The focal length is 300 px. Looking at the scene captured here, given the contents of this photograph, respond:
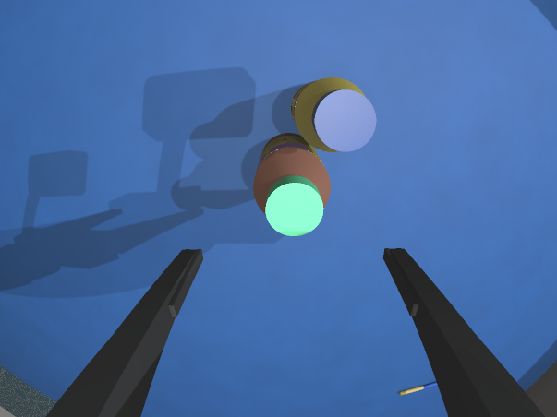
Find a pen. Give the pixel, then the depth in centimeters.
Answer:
(417, 388), 39.2 centimeters

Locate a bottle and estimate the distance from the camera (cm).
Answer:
(293, 184), 14.7 cm

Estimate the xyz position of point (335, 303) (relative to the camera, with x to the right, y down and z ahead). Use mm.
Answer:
(64, 107, 319)

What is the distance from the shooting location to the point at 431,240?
289 millimetres

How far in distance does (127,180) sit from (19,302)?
1.116 ft

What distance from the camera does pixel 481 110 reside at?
234 millimetres

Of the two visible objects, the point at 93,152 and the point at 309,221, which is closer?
the point at 309,221

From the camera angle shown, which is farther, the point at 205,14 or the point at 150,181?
the point at 150,181

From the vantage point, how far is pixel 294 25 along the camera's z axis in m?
0.213

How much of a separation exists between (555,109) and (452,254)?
22.3cm

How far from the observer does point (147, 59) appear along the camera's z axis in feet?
0.728

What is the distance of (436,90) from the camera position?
0.230m

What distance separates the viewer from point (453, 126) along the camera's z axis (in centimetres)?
24.2

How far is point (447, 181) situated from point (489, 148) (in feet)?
0.202

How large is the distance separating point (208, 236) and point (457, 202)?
0.259 meters

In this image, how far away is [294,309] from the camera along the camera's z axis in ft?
1.057

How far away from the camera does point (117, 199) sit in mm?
273

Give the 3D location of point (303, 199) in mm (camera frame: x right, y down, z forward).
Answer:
(13, -4, 150)

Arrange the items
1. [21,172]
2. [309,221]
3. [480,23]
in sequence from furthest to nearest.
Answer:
[21,172] > [480,23] > [309,221]
